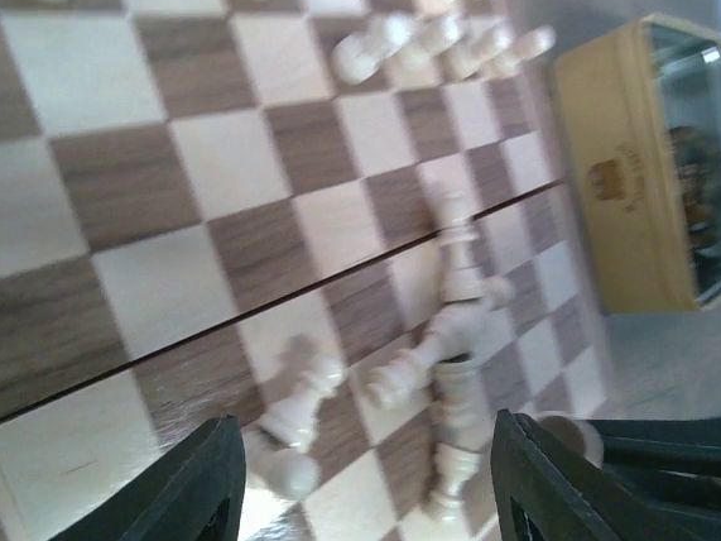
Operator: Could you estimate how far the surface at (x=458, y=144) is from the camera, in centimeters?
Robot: 21.4 cm
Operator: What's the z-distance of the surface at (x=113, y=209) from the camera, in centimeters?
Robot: 12.6 cm
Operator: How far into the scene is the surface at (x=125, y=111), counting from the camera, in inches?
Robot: 5.1 in
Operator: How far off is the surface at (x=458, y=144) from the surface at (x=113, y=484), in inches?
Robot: 6.9 in
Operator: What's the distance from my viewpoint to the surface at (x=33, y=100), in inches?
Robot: 4.6 in
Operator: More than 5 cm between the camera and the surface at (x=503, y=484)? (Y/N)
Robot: Y
